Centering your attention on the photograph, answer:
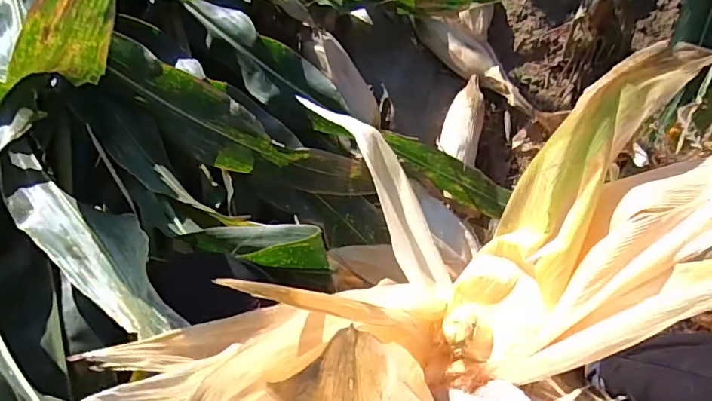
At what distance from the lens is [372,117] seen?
92.1 centimetres

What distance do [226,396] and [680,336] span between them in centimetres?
57.5

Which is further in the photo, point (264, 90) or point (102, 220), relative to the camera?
point (264, 90)

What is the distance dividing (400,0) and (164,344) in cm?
88.5

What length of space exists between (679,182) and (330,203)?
1.691ft

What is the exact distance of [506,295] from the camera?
33.5 cm

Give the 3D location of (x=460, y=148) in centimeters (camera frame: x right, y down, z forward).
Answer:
(18.5, -9.2, 88.5)

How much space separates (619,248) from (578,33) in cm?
74.3

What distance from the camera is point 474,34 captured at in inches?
39.70

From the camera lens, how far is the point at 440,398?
29.4 cm

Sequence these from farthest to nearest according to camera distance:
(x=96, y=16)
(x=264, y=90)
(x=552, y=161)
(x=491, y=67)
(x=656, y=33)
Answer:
1. (x=656, y=33)
2. (x=491, y=67)
3. (x=264, y=90)
4. (x=552, y=161)
5. (x=96, y=16)

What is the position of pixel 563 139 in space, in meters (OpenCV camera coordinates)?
(0.122, -0.036, 0.293)

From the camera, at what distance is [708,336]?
1.826ft

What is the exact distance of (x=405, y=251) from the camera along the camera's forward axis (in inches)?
14.17

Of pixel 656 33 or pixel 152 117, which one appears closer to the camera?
pixel 152 117

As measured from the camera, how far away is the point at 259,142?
0.672m

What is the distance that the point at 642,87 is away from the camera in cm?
28.7

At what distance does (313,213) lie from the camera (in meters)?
0.737

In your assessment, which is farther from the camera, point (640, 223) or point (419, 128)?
point (419, 128)

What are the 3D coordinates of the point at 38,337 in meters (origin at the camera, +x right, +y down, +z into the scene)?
(-0.316, 0.136, 0.497)

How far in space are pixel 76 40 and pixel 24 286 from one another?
0.352 m

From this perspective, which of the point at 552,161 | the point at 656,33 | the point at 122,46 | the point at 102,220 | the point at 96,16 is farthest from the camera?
the point at 656,33

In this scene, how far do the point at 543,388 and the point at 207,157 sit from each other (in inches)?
21.32
